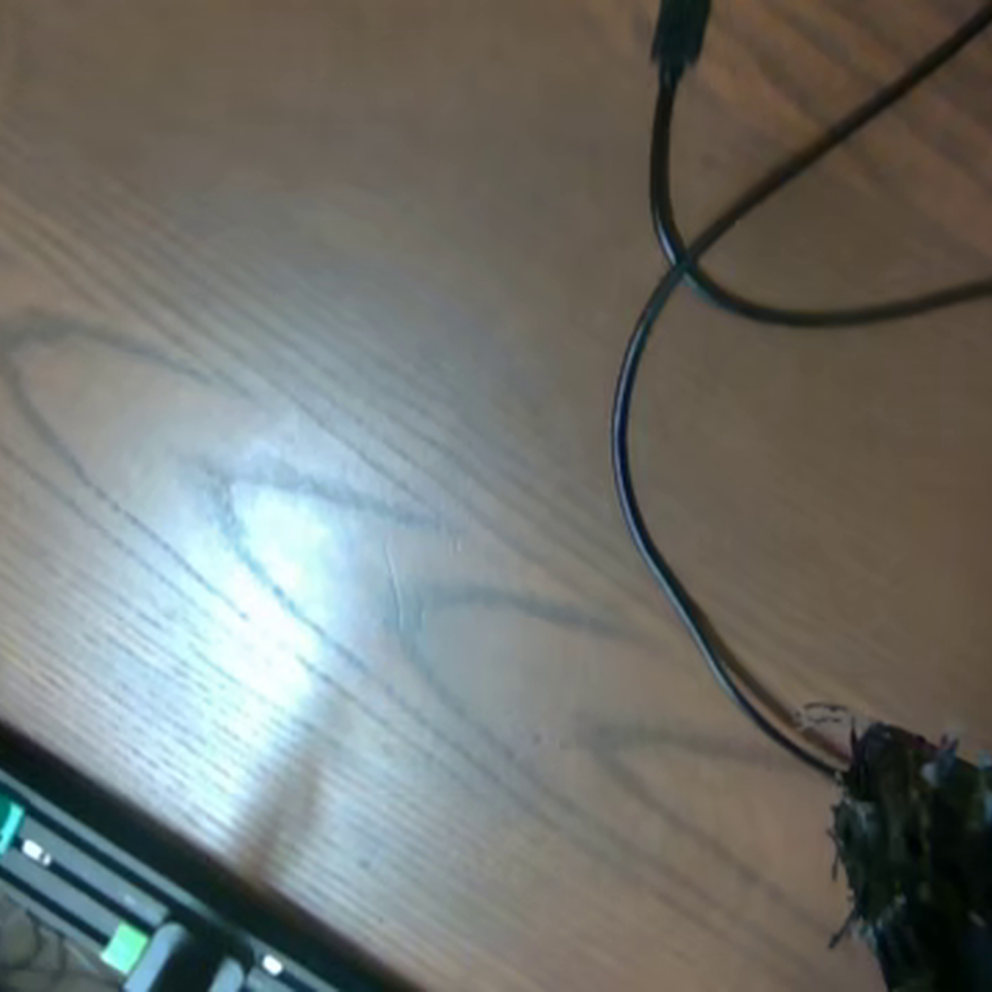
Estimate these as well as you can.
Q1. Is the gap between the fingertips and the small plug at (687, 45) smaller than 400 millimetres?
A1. Yes.

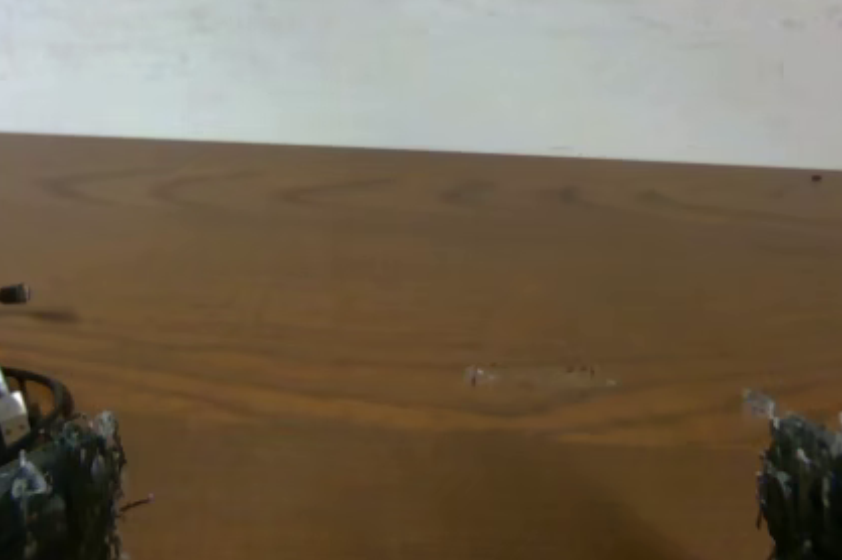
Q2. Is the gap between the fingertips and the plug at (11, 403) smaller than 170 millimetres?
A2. No.

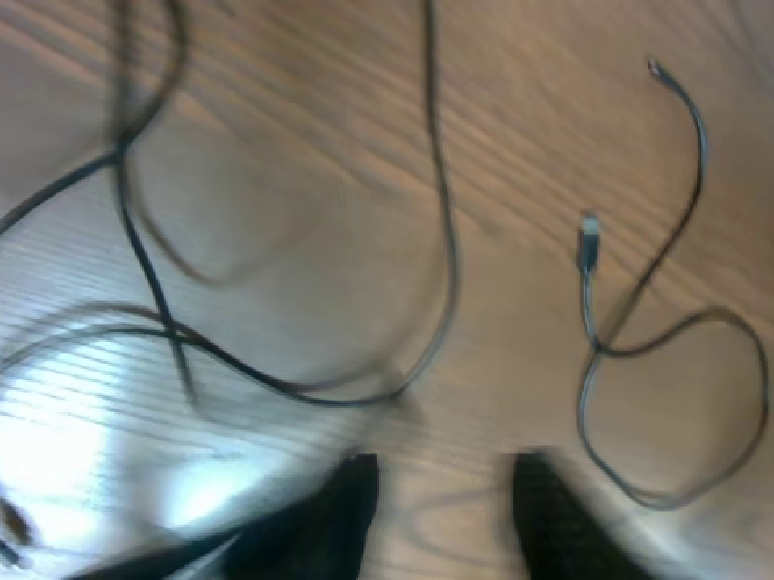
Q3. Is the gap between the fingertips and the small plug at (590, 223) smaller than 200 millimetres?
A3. No.

